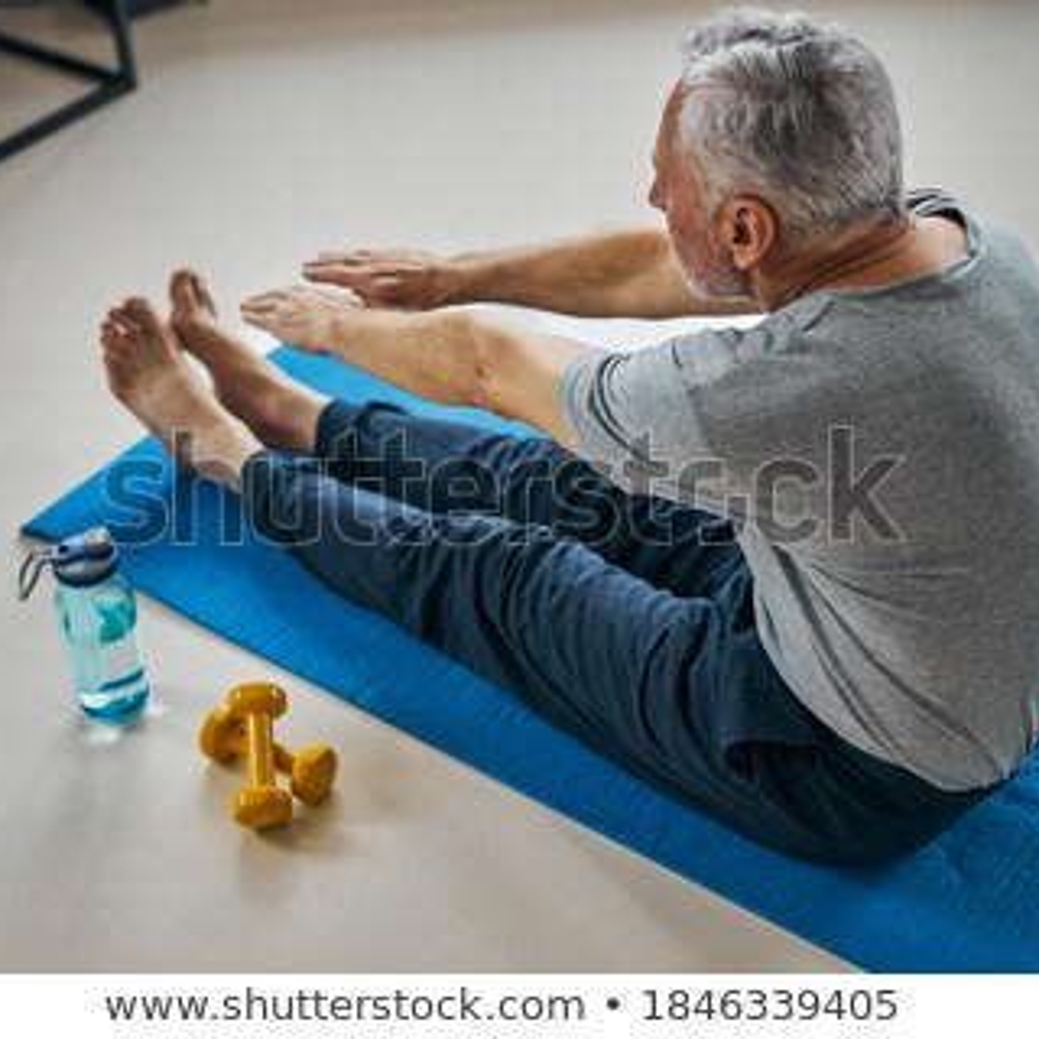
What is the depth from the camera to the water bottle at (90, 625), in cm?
189.3
